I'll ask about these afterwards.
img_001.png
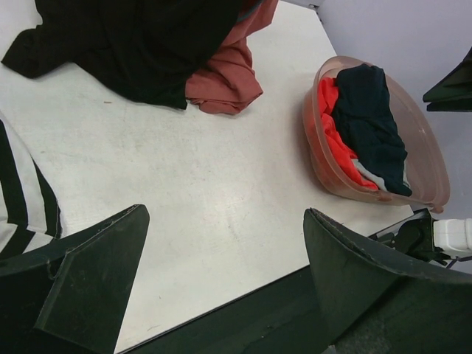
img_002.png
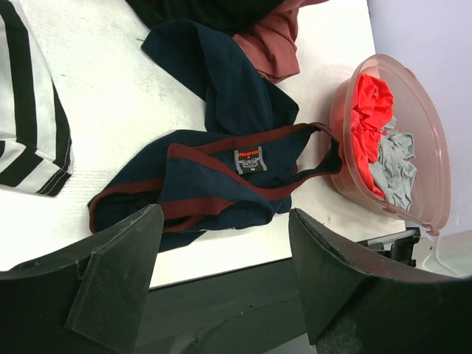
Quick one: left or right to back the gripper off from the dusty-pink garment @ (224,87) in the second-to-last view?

right

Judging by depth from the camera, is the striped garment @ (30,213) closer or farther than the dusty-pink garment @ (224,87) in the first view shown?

closer

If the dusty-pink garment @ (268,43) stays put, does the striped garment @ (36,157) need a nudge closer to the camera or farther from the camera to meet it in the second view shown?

farther

